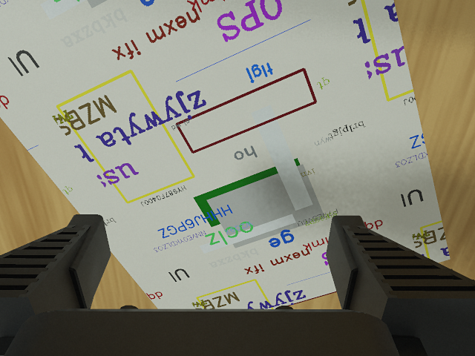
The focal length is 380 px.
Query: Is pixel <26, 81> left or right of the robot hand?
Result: Left
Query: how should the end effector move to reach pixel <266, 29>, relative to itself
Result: 2.1 centimeters to the right, then 5.6 centimeters up, then 8.8 centimeters forward
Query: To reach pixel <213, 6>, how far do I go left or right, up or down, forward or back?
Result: 0.4 centimeters to the left, then 6.6 centimeters up, then 8.8 centimeters forward
